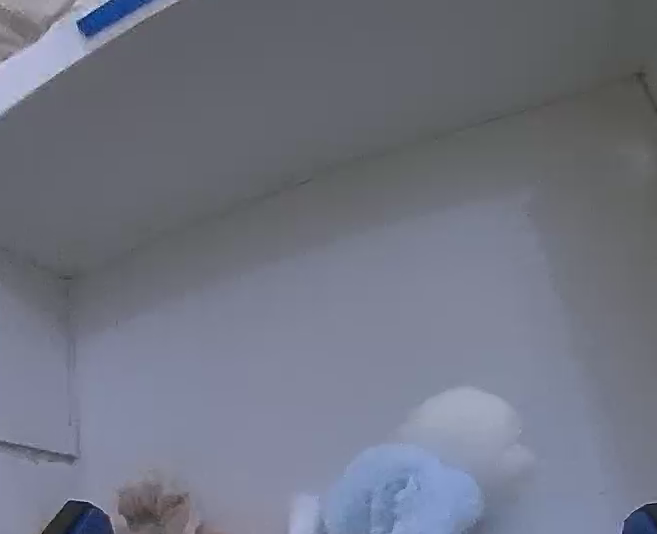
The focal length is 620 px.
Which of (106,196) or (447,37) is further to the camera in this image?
(106,196)

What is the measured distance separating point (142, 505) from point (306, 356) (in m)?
0.101

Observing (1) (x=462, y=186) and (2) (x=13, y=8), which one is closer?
(1) (x=462, y=186)

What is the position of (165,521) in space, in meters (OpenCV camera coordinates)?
(-0.073, 0.109, 0.245)

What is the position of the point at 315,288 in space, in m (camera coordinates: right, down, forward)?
(-0.006, 0.009, 0.273)

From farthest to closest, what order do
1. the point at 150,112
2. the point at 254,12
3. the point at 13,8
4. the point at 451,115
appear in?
1. the point at 13,8
2. the point at 451,115
3. the point at 150,112
4. the point at 254,12

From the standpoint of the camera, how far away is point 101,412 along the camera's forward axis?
303mm

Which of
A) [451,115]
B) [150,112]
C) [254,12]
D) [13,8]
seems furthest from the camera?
[13,8]

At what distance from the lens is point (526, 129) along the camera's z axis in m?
0.258

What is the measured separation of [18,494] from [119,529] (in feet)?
0.175

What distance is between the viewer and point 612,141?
239 millimetres

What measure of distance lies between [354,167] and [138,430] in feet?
0.543

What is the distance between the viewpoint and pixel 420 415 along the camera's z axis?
0.606ft

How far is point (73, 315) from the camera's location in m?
0.336

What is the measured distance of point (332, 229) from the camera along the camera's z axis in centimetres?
28.1

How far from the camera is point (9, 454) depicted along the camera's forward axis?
0.256 m

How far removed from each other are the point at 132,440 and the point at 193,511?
0.057 metres

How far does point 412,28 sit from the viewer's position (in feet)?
0.716

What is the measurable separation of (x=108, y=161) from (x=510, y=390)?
0.196 meters

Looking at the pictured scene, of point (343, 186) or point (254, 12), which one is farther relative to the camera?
point (343, 186)

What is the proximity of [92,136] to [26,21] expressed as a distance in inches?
21.91

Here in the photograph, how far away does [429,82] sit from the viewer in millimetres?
245

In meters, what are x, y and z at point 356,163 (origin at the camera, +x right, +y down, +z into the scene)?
(0.013, -0.049, 0.288)
